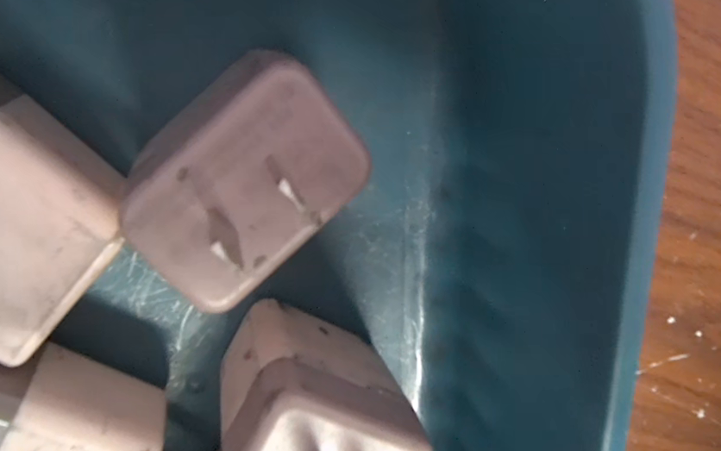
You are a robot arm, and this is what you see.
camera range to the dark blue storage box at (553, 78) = 109 millimetres.
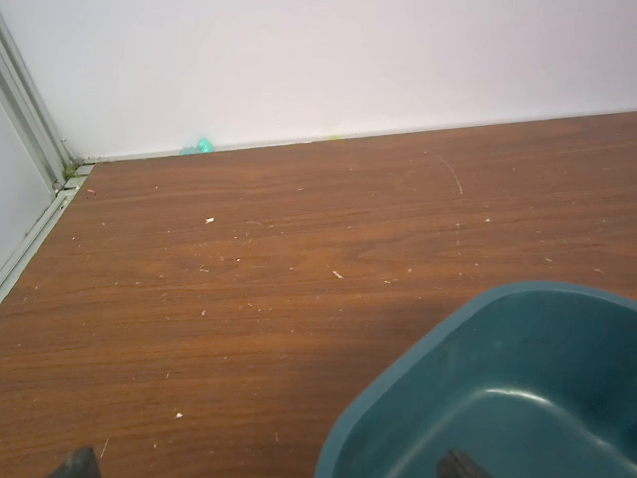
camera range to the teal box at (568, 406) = 191 millimetres.
